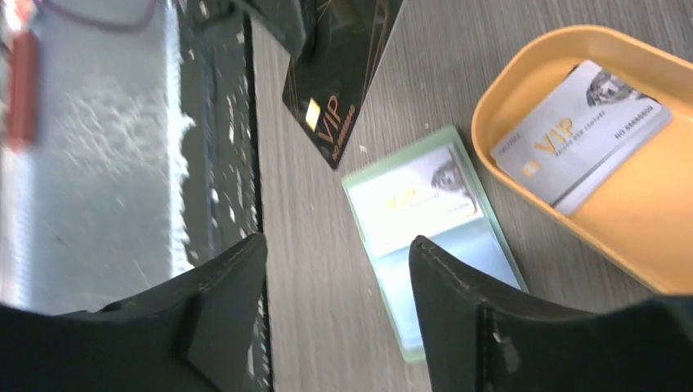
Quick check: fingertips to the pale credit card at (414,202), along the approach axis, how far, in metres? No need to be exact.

0.09 m

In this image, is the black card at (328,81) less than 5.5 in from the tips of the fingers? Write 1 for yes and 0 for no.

1

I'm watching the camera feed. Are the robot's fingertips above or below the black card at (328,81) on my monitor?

Below

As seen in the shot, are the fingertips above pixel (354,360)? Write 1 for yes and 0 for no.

1

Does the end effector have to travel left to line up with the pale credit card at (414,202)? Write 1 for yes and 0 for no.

0

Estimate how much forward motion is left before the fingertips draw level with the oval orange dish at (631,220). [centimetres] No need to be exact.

5 cm

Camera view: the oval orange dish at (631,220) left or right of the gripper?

Right

